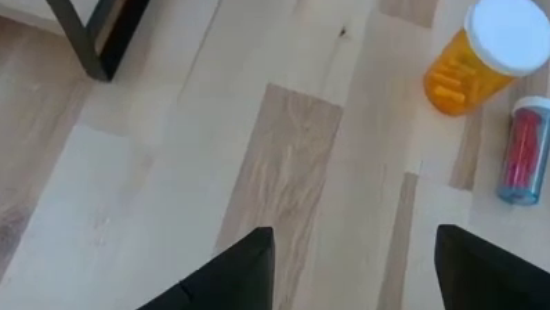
The depth of the white cap at [507, 25] is 0.223 meters.
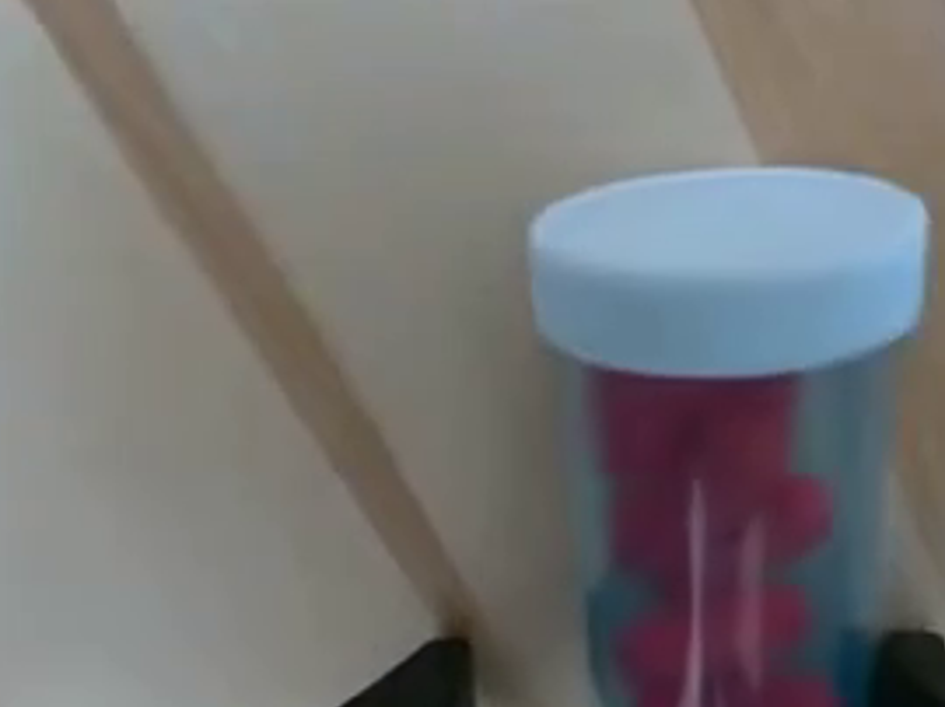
The depth of the wide white cap is 0.073 meters.
